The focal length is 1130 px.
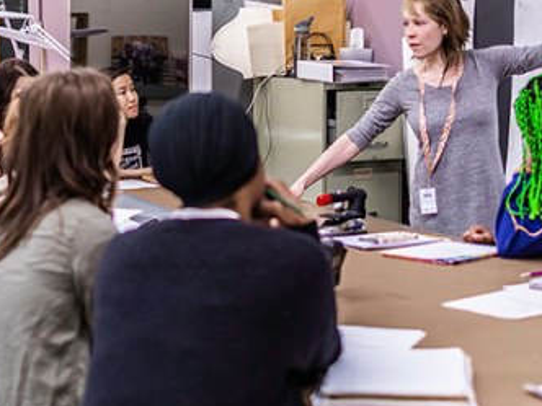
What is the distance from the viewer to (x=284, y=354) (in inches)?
64.8

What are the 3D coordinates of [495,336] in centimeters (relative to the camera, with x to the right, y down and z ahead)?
(42, 25, 218)

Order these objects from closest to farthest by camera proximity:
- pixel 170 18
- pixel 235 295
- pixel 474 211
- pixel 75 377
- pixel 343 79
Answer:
pixel 235 295 < pixel 75 377 < pixel 474 211 < pixel 343 79 < pixel 170 18

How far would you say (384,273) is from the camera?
8.99ft

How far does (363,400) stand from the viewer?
1.79 meters

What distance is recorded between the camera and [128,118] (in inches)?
177

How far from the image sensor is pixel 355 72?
4801mm

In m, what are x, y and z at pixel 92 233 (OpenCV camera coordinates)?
(-0.31, 0.05, 1.97)

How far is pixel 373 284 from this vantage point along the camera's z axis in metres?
2.62

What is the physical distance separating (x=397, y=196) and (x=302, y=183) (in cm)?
144

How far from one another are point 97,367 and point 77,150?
1.54ft

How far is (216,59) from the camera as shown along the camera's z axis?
559 cm

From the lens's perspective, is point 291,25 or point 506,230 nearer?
point 506,230

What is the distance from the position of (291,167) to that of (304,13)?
69 cm

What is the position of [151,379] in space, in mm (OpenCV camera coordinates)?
(-174, 256, 1635)

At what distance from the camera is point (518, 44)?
413 cm

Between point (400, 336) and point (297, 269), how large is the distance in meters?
0.56

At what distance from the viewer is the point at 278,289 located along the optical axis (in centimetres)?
163

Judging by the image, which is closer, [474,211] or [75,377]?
[75,377]

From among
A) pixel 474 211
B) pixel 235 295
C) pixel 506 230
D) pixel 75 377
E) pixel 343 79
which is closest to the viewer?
pixel 235 295

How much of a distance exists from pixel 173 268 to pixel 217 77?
424 centimetres

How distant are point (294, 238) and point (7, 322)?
1.96 feet

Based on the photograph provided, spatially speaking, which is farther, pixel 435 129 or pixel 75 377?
pixel 435 129
